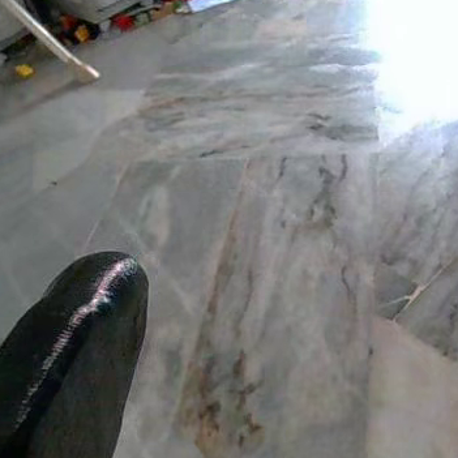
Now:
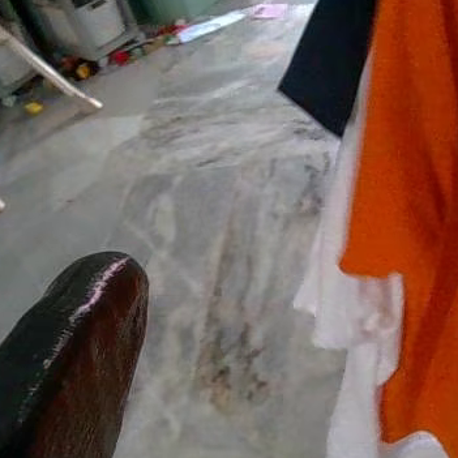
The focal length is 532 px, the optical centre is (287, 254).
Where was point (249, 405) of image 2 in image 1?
[239, 452]
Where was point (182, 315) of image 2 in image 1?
[169, 333]
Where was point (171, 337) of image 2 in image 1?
[155, 358]
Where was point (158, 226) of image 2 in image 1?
[150, 223]
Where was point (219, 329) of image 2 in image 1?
[211, 355]
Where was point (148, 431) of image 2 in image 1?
out of view
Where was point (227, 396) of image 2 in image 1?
[215, 438]
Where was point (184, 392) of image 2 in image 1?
[165, 427]
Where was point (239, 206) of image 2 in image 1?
[243, 209]
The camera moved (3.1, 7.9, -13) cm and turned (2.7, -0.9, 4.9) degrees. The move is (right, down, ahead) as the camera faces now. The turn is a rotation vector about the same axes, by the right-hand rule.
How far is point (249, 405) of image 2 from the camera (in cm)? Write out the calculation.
Same point in image 1: (239, 452)
Lens distortion: small
Without the rotation = (239, 452) rotated by (-2.7, 0.9, -4.9) degrees = (265, 484)
Parallax in y = 484 - 405 = 79 px
Pixels from centre = 484 - 254 = 230 px
Depth = (focal length × move down - pixels from centre × move ahead) / parallax = (532 × 7.9 - 230 × (-13)) / 79 = (4202.8 - (-2990)) / 79 = 7192.8 / 79 = 91.0 cm
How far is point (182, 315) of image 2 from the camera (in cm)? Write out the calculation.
Same point in image 1: (169, 333)
Lens distortion: small
Without the rotation = (169, 333) rotated by (-2.7, 0.9, -4.9) degrees = (185, 368)
Parallax in y = 368 - 315 = 53 px
Pixels from centre = 368 - 254 = 114 px
Depth = (focal length × move down - pixels from centre × move ahead) / parallax = (532 × 7.9 - 114 × (-13)) / 53 = (4202.8 - (-1482)) / 53 = 5684.8 / 53 = 107.3 cm
